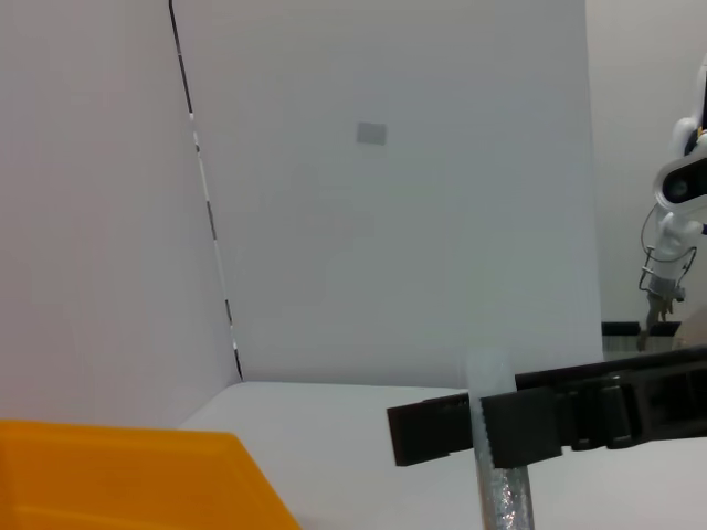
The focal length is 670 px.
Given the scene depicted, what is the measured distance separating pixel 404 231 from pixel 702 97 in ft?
5.114

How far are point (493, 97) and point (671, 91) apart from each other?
6.337ft

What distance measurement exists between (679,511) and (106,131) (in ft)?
1.805

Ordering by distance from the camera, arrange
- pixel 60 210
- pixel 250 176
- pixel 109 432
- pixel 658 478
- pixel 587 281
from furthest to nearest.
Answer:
pixel 250 176 > pixel 587 281 > pixel 60 210 > pixel 658 478 > pixel 109 432

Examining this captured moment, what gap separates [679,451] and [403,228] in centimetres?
31.2

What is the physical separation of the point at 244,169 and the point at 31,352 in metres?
0.294

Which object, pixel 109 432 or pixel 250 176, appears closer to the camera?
pixel 109 432

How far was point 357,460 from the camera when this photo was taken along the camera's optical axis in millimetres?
579

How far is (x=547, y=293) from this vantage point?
0.648m

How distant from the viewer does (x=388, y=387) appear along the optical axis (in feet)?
2.350

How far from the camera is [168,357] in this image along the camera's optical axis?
68.0 cm

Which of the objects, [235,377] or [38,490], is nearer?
[38,490]

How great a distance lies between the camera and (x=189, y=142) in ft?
2.392

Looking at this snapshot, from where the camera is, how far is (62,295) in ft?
1.832

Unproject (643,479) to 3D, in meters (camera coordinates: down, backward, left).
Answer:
(0.155, -0.496, -0.217)

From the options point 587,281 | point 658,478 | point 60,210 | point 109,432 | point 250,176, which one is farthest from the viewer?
point 250,176

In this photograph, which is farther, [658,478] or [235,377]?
[235,377]

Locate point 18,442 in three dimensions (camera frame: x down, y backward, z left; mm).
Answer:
(114, -444, 214)

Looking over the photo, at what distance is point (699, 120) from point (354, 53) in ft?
5.133

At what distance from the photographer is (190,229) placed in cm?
72.4

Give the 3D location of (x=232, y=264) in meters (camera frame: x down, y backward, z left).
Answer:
(-0.004, -0.759, 0.128)

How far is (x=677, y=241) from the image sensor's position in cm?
167.8

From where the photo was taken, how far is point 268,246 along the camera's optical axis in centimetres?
73.8
